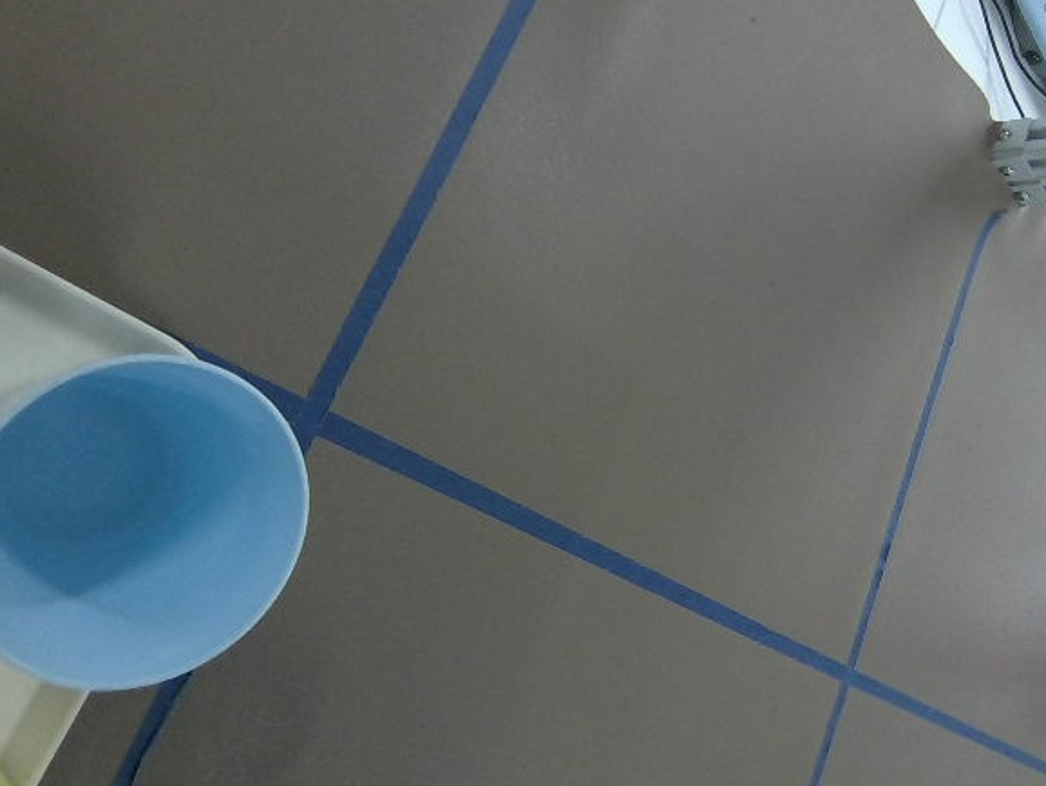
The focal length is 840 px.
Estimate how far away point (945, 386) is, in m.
0.587
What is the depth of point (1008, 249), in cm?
63.6
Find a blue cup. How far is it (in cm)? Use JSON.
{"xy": [145, 482], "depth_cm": 26.0}
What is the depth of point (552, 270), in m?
0.366
